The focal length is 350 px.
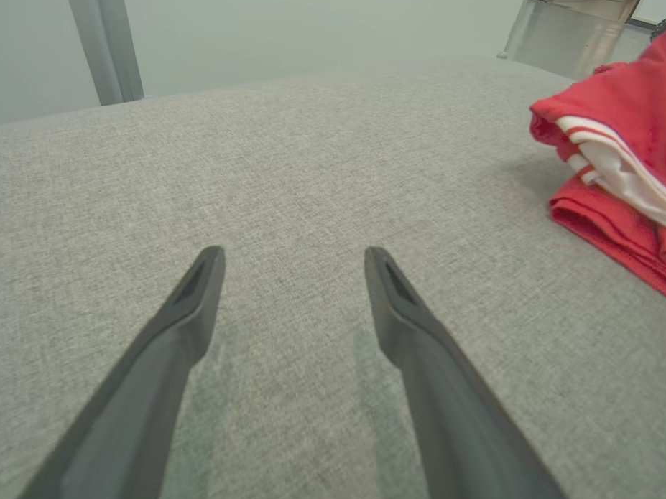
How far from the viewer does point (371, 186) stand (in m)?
0.202

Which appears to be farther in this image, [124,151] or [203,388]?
[124,151]

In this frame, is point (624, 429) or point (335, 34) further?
point (335, 34)

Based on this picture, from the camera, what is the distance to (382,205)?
0.622 ft

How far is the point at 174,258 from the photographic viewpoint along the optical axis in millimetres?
141

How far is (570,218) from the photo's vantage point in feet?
0.680

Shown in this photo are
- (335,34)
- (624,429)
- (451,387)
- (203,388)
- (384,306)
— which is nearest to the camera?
(451,387)

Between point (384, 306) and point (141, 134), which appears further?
point (141, 134)

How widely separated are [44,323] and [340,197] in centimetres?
14.3

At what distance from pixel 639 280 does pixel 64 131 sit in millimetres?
343

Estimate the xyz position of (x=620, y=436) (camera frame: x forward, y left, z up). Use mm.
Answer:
(130, -98, -64)

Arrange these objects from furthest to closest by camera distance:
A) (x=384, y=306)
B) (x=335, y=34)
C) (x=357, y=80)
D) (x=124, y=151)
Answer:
(x=335, y=34) > (x=357, y=80) > (x=124, y=151) > (x=384, y=306)

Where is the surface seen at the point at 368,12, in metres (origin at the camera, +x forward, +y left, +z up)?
(0.707, -0.075, 0.488)

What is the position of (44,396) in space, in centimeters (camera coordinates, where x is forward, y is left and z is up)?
(9.6, 8.8, -4.6)

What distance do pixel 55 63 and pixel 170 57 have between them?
172mm

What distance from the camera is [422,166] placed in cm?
22.7

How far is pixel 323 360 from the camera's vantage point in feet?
0.404

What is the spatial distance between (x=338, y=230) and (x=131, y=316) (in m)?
0.098

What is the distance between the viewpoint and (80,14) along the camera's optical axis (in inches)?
16.41

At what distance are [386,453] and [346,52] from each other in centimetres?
79.3

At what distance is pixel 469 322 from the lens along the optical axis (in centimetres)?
14.7

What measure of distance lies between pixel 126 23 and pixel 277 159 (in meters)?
0.466

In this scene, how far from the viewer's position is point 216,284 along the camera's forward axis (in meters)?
0.092
